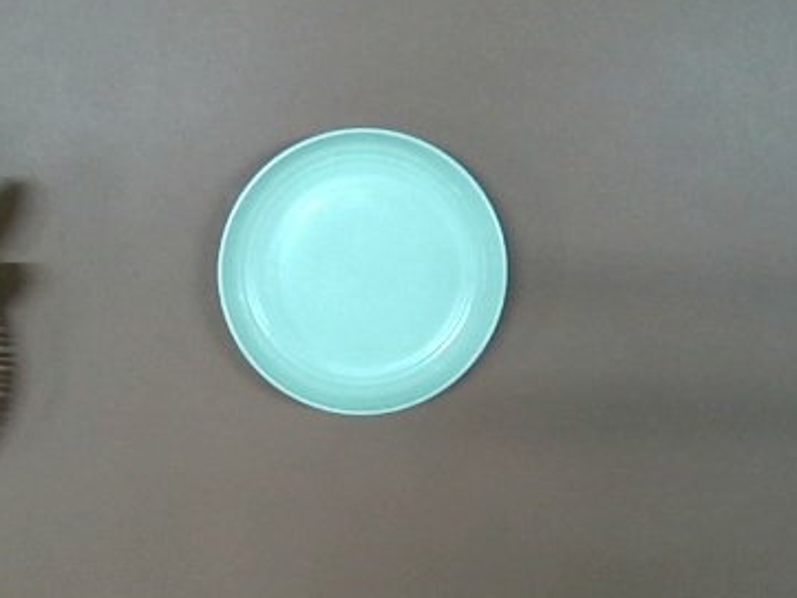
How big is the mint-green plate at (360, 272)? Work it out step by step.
Physical size ≈ 19.8 cm
Edges: (219, 271), (506, 271)
Size in pixels = 506 - 219 = 287 px
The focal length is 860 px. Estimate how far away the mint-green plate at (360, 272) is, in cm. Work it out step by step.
Depth = focal length · physical size / size in pixels = 860 · 19.8 / 287 = 59.3 cm
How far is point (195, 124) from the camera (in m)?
0.60
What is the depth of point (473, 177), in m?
0.60
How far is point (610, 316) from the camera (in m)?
0.62
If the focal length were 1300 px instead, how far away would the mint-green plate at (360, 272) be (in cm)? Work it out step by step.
Depth = focal length · physical size / size in pixels = 1300 · 19.8 / 287 = 89.7 cm
